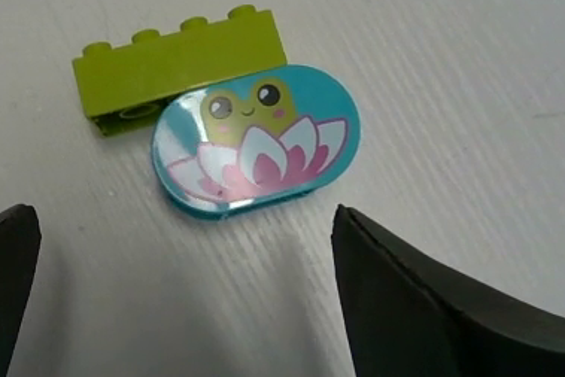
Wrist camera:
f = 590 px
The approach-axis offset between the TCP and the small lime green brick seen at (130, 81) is 0.048 m.
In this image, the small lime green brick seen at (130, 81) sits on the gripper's left.
